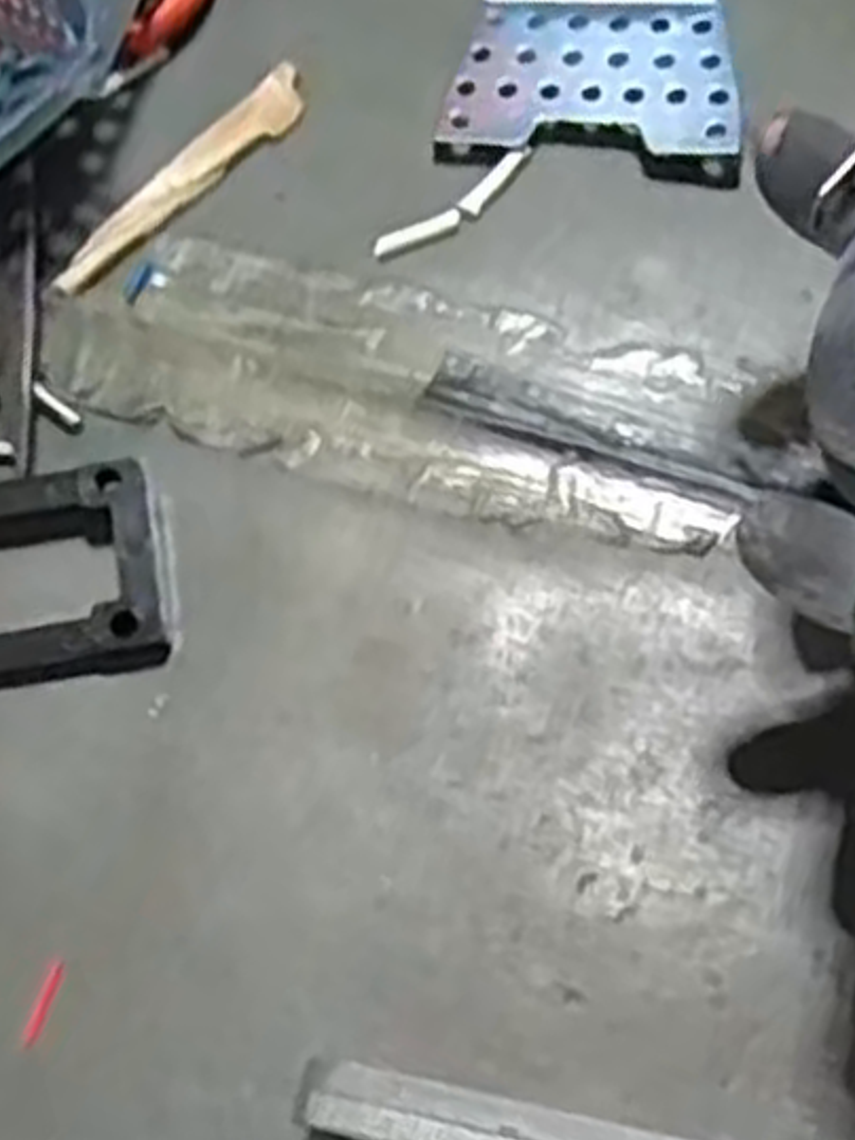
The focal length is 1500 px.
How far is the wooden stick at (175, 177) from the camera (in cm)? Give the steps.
Edges: (56, 291), (300, 81)
Actual size ≈ 7.6 cm
Apparent size = √((300 − 56)² + (291 − 81)²) = 322 px
Depth = focal length × actual size / apparent size = 1500 × 7.6 / 322 = 35.4 cm
